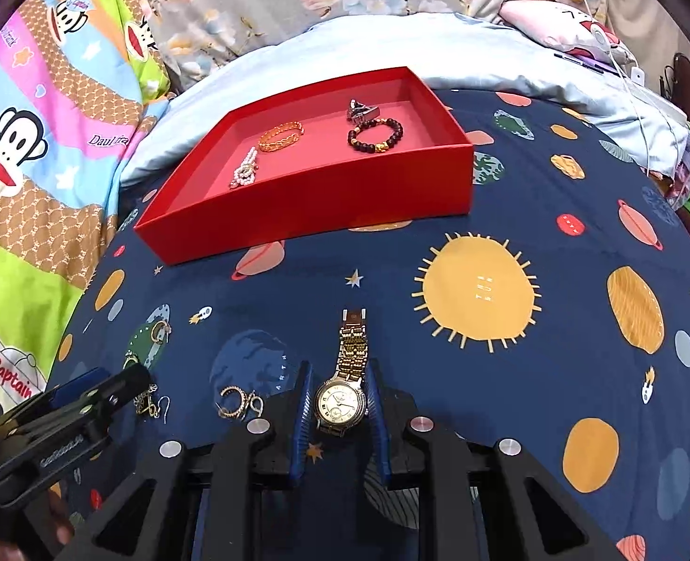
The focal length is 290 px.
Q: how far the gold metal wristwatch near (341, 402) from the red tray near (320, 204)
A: 11.4 cm or so.
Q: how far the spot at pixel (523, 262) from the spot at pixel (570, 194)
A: 9.4 cm or so.
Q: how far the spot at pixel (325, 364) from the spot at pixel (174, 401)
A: 9.9 cm or so.
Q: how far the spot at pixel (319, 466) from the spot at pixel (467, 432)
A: 6.7 cm or so.
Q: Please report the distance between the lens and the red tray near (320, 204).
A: Depth: 17.1 cm.
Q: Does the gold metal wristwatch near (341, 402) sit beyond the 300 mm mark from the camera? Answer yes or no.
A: no
